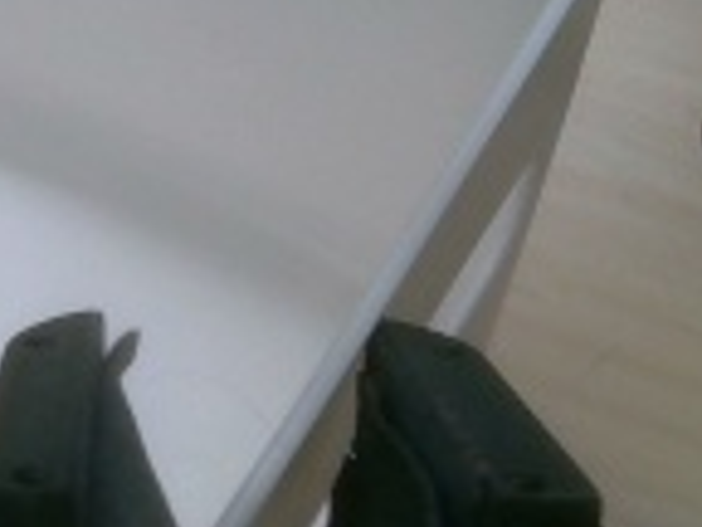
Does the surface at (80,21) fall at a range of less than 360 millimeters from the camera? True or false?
True
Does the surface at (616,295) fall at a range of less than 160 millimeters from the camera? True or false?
False
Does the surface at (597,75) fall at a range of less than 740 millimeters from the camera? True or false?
True
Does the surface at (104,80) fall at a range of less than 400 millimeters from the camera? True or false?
True
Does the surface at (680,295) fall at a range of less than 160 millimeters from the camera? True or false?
False
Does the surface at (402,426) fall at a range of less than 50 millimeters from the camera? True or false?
False
